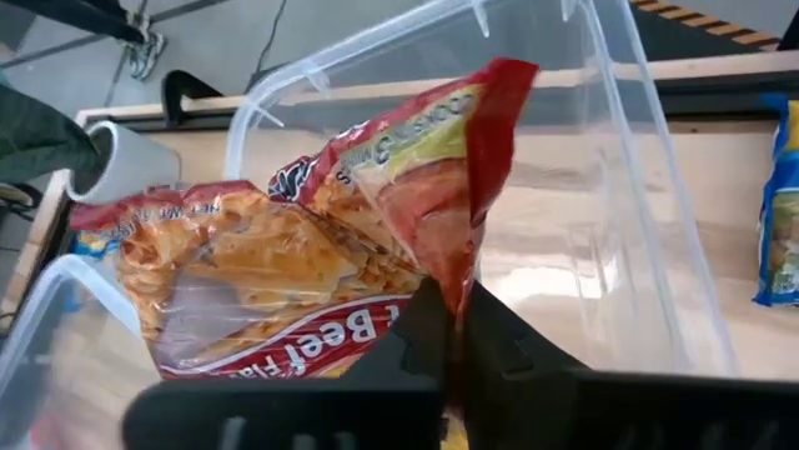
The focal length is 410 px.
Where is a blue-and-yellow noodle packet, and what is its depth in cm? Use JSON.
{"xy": [778, 276], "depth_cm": 19.4}
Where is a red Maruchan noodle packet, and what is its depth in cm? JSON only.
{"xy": [403, 179], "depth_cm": 9.4}
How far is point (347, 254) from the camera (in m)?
0.111
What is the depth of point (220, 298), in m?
0.117
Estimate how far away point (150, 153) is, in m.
0.461
